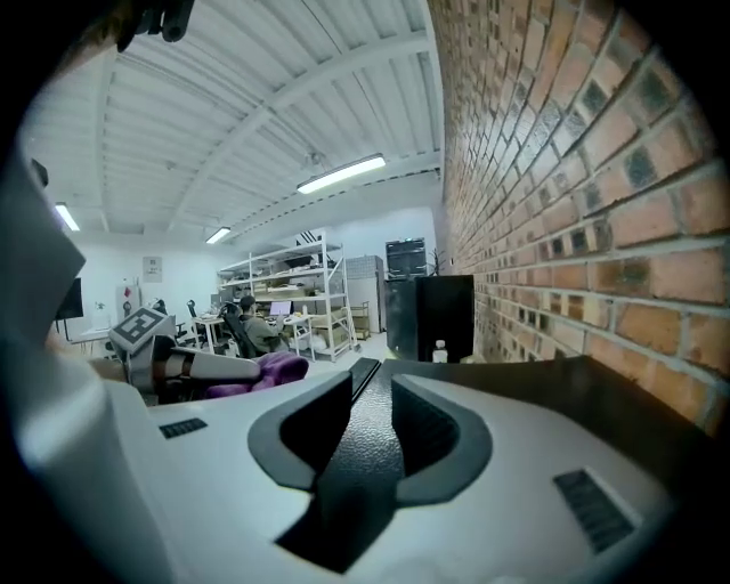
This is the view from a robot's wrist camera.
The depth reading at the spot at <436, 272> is 10 ft.
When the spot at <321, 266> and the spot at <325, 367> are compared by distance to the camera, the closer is the spot at <325, 367>.
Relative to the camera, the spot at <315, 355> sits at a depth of 9 ft.
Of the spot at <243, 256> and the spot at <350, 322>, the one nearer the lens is the spot at <350, 322>.
